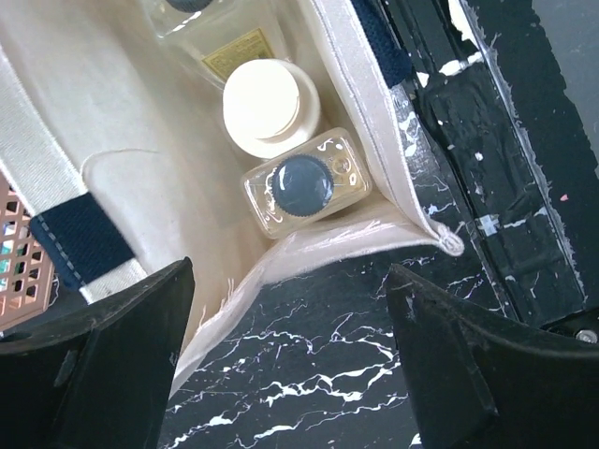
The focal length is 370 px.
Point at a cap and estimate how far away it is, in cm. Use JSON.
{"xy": [302, 180], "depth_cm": 20.5}
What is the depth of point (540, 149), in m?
0.350
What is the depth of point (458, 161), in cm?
36.4
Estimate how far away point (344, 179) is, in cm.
21.6
